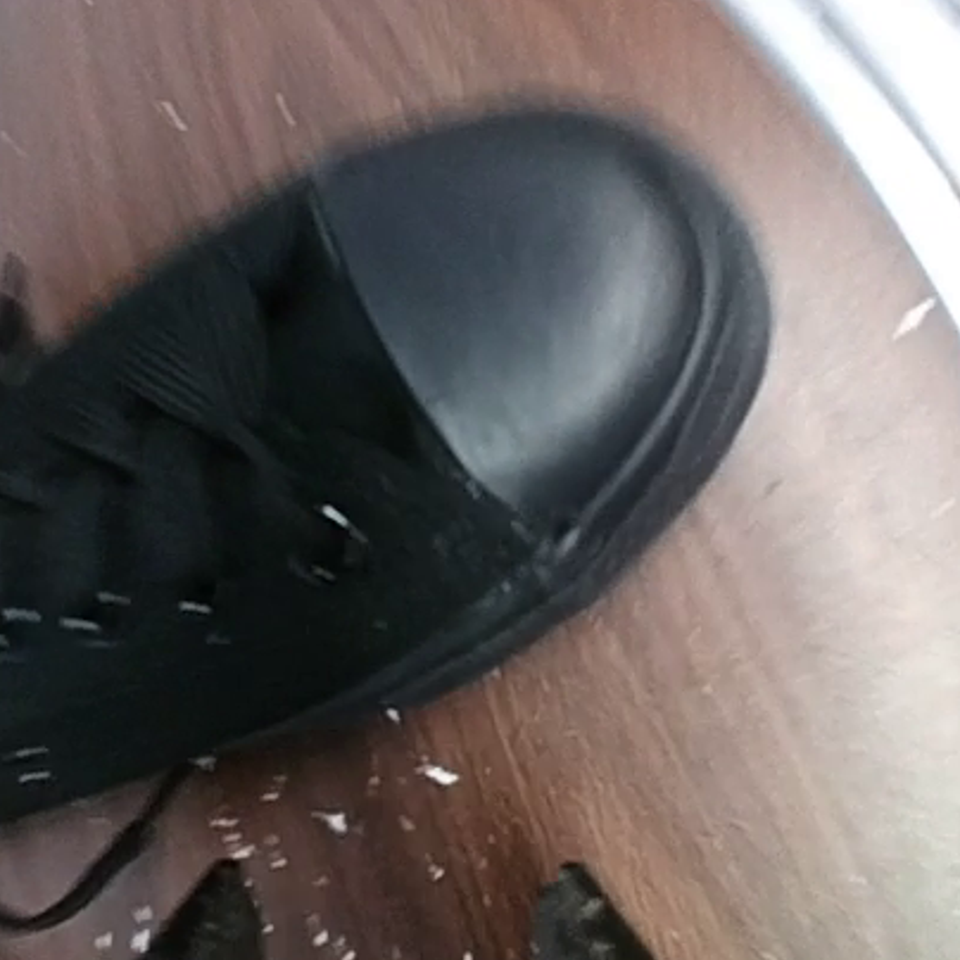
| the shoe at (381, 428) sideways correction | 0.002 metres left |
| the shoe at (381, 428) forward distance from tips along the gripper's axis | 0.027 metres |
| Fingers up or down in cam image for the shoe at (381, 428) | Up |
